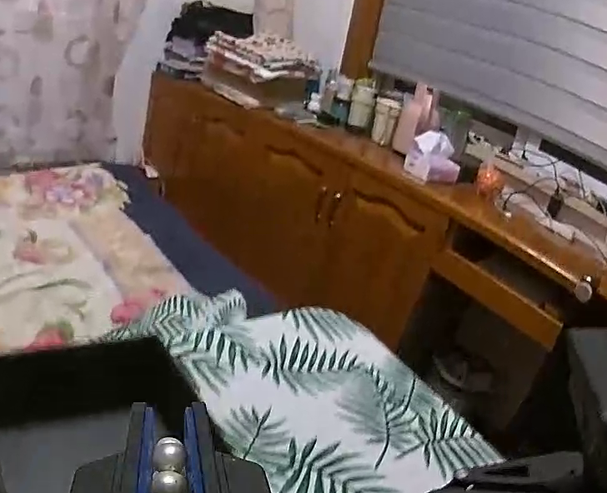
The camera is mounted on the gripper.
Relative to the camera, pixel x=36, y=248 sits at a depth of 101.8 cm.
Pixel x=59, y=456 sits 27.9 cm from the camera.
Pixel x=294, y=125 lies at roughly 167.6 cm from the camera.
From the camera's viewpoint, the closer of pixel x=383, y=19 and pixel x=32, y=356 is pixel x=32, y=356.
